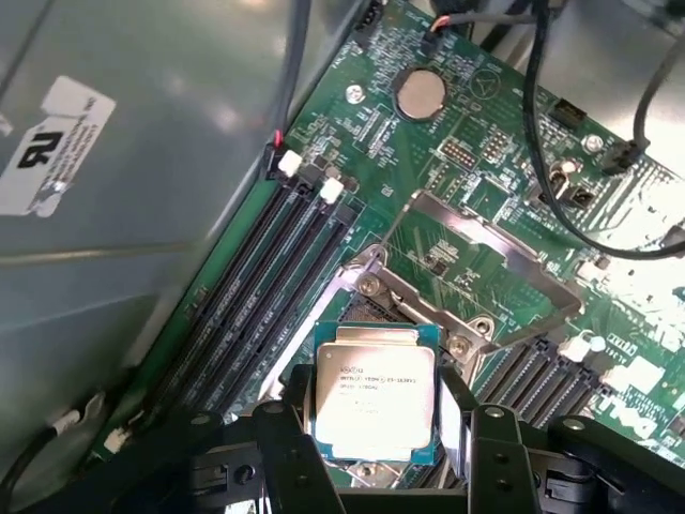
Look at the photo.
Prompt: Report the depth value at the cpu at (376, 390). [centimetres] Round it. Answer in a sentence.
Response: In this image, the depth of the cpu at (376, 390) is roughly 14 cm.

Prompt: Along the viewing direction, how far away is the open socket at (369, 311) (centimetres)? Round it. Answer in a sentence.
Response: Looking through the camera, the open socket at (369, 311) is about 19 cm away.

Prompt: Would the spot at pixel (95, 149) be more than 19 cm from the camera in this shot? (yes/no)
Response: No

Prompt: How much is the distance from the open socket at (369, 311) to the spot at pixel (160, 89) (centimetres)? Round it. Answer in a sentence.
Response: The open socket at (369, 311) and the spot at pixel (160, 89) sit about 12 cm from each other.

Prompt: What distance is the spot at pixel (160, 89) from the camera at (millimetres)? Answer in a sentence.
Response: In this image, the depth of the spot at pixel (160, 89) is roughly 102 mm.

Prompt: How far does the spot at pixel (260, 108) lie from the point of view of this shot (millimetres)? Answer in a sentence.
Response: The spot at pixel (260, 108) is at a depth of 158 mm.

